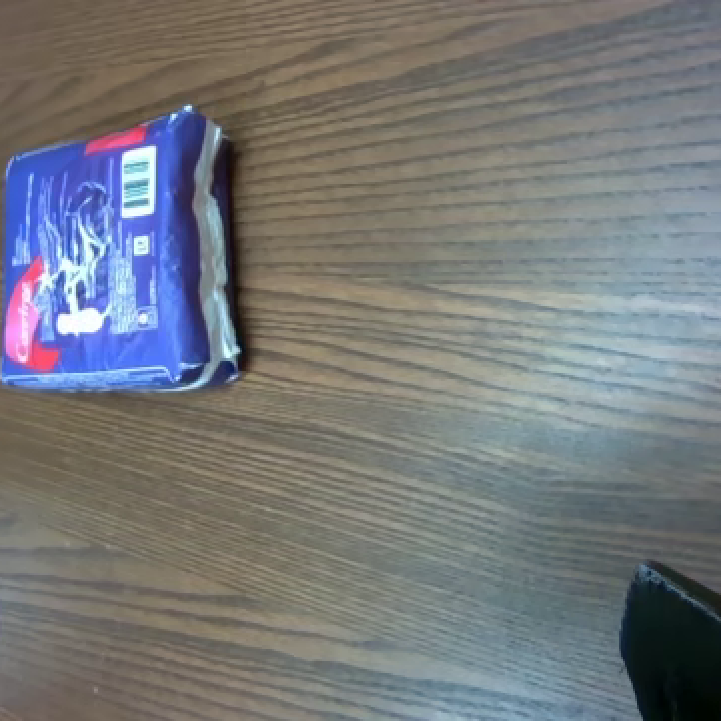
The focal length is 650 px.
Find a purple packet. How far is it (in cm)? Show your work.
Position in the image: (117, 201)
Edges: (120, 133), (120, 387)
Span in pixels = 387 - 133 = 254 px
Physical span ~ 12.2 cm
Distance = focal length * physical span / span in pixels = 650 * 12.2 / 254 = 31.2 cm
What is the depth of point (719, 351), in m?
0.241
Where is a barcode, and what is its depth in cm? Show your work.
Position in the image: (139, 159)
Edges: (138, 149), (138, 217)
Span in pixels = 217 - 149 = 68 px
Physical span ~ 3.3 cm
Distance = focal length * physical span / span in pixels = 650 * 3.3 / 68 = 31.5 cm
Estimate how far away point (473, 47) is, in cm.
29.1
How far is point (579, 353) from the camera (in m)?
0.264
